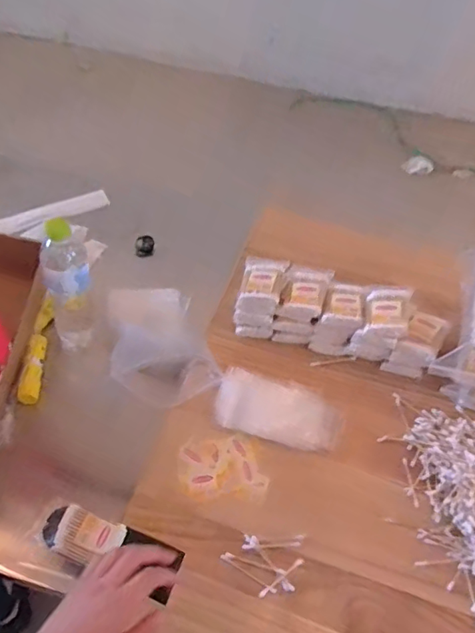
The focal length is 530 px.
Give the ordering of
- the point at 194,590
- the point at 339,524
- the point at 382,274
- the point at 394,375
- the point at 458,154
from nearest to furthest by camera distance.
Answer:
the point at 194,590 < the point at 339,524 < the point at 394,375 < the point at 382,274 < the point at 458,154

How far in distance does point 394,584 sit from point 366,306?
374mm

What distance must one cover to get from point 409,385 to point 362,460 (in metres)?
0.163

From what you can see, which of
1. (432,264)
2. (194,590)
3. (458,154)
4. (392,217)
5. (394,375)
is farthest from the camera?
(458,154)

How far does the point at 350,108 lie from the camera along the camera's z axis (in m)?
1.844

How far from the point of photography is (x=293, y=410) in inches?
28.83

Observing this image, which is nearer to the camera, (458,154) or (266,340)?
(266,340)

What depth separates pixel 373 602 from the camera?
61.7cm

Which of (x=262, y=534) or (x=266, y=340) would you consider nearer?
(x=262, y=534)

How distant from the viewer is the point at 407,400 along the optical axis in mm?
794

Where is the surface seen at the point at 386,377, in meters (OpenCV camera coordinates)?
(0.226, 0.096, 0.822)

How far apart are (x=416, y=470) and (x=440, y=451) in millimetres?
40

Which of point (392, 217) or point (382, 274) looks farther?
point (392, 217)

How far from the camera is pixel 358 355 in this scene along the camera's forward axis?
2.687 ft

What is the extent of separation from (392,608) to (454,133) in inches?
86.63

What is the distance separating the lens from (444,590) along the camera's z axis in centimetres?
61.1

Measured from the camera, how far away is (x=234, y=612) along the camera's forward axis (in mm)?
572

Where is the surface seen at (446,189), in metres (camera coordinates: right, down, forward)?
(0.733, -0.436, 1.985)

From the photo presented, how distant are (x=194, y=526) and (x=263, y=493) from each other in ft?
0.331

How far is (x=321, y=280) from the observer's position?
0.835 meters

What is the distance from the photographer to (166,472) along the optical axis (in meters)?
0.667

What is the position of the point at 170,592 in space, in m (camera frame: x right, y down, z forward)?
(-0.077, 0.319, 0.577)

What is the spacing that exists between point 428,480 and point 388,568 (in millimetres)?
136
